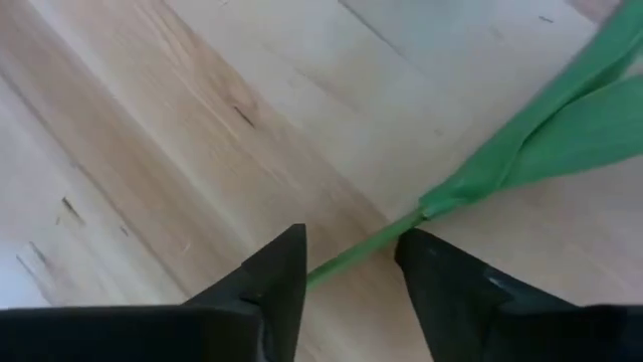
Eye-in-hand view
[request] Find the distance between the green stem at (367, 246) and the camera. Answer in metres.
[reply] about 0.110 m
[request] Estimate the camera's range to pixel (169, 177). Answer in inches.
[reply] about 5.1 in
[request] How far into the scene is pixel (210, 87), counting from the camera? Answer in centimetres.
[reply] about 12.7 cm
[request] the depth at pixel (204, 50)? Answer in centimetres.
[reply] about 12.8 cm
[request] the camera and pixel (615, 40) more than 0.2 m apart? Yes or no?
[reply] no
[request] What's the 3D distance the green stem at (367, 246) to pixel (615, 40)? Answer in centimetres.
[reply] about 9.5 cm
